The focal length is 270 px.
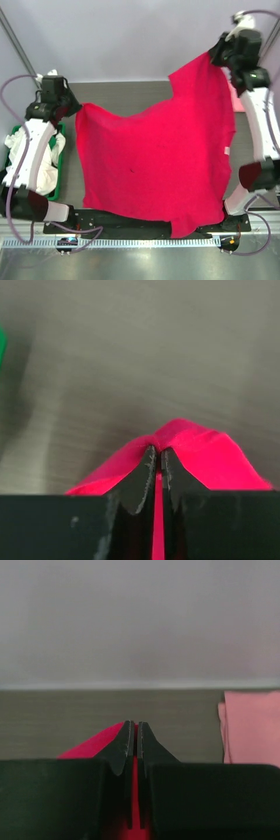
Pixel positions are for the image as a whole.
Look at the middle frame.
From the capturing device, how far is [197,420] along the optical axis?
1.440 ft

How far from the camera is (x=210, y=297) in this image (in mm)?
434

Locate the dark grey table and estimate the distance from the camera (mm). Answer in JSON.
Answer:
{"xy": [153, 356], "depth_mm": 411}

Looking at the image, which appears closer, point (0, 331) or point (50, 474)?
point (0, 331)

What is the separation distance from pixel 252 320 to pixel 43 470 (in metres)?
0.425

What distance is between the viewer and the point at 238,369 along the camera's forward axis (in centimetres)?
45.8

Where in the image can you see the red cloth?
(203, 451)

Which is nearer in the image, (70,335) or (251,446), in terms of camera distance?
(70,335)

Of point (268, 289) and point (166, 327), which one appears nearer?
point (166, 327)

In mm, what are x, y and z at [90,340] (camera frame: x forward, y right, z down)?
(382, -70, -112)

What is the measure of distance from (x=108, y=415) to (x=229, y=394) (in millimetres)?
214

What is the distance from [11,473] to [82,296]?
25.7 cm

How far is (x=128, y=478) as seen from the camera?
9.9 centimetres

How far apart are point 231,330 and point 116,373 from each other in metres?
0.220

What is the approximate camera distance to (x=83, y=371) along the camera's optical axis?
0.382 metres

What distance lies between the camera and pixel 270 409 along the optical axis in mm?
484

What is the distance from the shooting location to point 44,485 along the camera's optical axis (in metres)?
0.375

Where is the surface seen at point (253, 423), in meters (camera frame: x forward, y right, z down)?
(0.474, 0.209, 0.008)

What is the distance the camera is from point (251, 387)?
1.538ft
